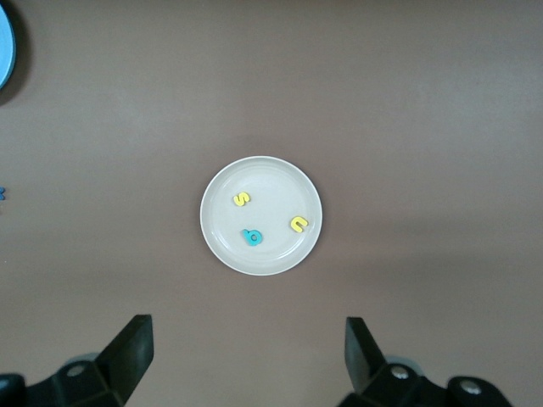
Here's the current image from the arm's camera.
the beige plate at (x=271, y=254) range from camera = 56.1 cm
the spot at pixel (x=463, y=142) camera distance = 53.4 cm
the spot at pixel (x=384, y=98) z distance from camera = 52.6 cm
the spot at pixel (x=228, y=153) observed depth = 54.4 cm
camera-to-spot at pixel (x=201, y=307) distance = 58.6 cm
dist the spot at pixel (x=472, y=236) to the beige plate at (x=271, y=254) = 34.4 cm
the spot at pixel (x=463, y=142) to the spot at pixel (x=308, y=334) straight line = 42.2 cm
camera depth of the spot at pixel (x=308, y=334) = 58.8 cm
